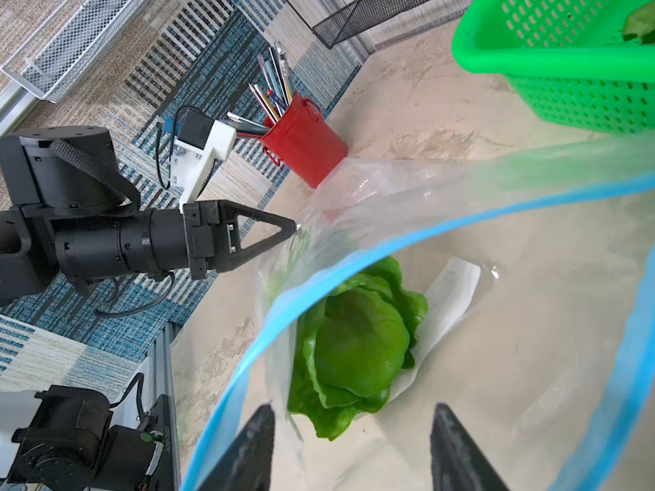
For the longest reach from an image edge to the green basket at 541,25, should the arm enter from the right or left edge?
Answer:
Left.
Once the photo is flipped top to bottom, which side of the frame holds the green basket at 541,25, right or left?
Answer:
Right.
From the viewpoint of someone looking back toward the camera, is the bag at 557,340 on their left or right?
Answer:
Left.
